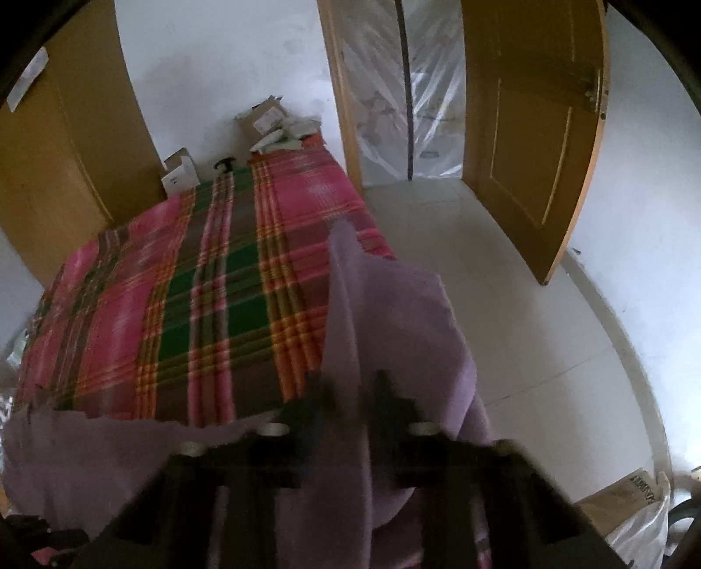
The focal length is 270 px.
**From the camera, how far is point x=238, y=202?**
Around 34.2 centimeters

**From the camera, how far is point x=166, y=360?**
Around 19.0 centimeters

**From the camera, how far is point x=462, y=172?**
Around 158.2 centimeters

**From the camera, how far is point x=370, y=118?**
Around 129.3 centimeters

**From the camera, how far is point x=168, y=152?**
Around 98.3 centimeters

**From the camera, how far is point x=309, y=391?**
Around 10.2 centimeters

